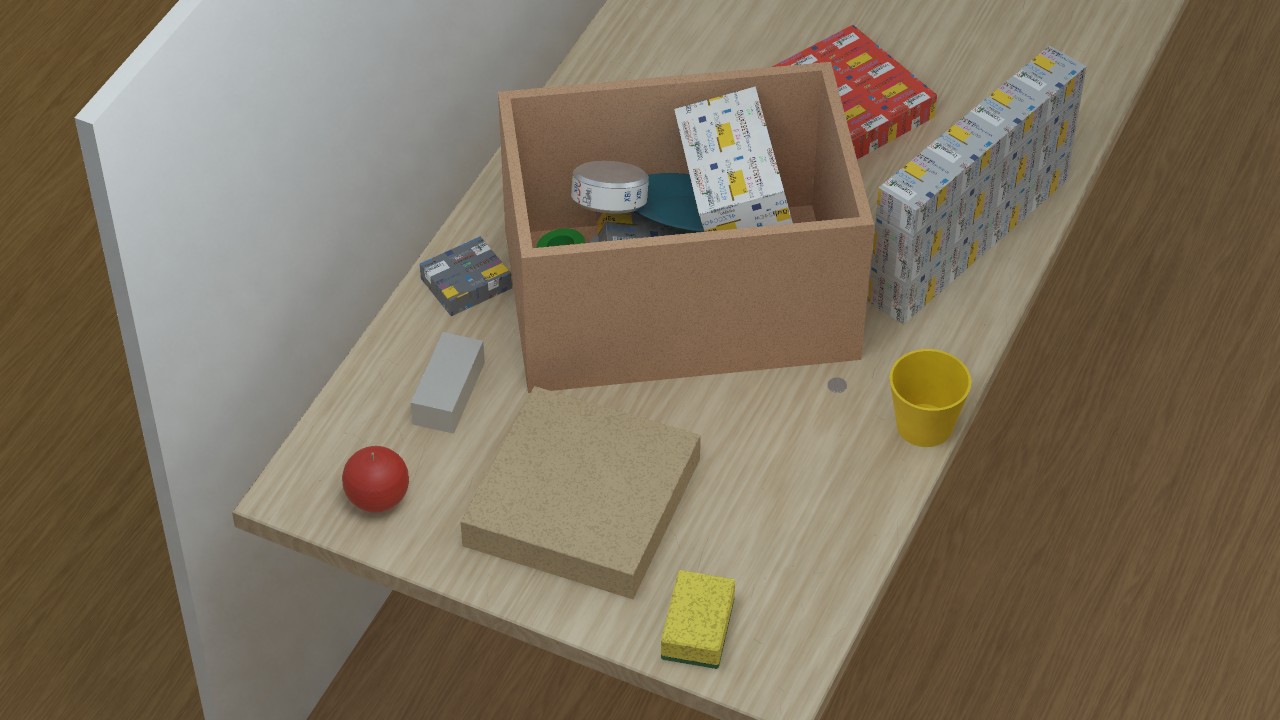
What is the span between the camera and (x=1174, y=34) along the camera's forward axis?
14.410 feet

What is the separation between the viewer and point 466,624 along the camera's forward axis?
360.7cm

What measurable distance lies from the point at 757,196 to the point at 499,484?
0.42m

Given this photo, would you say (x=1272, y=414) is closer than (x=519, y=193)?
No

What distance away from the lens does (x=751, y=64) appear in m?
3.36

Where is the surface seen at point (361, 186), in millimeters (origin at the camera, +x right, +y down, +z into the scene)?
(-323, -201, 3102)

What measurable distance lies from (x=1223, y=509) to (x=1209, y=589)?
0.14 metres

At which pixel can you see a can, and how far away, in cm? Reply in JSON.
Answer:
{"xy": [609, 186], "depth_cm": 293.8}

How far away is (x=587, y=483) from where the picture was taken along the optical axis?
286.0 cm

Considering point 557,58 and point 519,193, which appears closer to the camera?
point 519,193

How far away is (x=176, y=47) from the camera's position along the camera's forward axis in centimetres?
258.7

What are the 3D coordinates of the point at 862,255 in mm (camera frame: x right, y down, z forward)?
(242, -113, 2904)

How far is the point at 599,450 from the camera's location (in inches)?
113.80

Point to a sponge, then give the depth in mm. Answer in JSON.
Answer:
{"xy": [698, 619], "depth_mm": 2754}

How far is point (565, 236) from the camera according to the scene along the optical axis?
3127 millimetres

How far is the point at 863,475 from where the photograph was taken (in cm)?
292.4

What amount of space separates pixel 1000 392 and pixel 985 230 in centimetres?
80.4

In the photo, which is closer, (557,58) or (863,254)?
(863,254)

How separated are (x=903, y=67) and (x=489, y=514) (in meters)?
0.85
